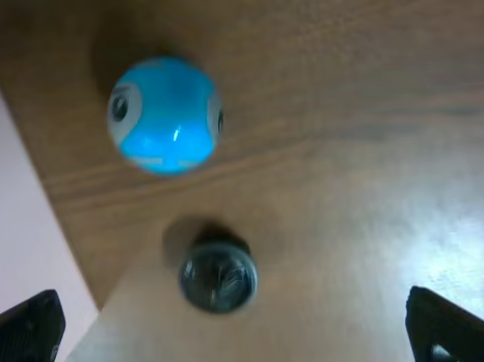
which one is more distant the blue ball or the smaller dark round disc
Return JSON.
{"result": "smaller dark round disc"}
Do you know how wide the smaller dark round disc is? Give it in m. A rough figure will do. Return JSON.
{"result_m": 0.05}
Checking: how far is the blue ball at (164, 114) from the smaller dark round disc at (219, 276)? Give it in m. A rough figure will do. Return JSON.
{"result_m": 0.11}
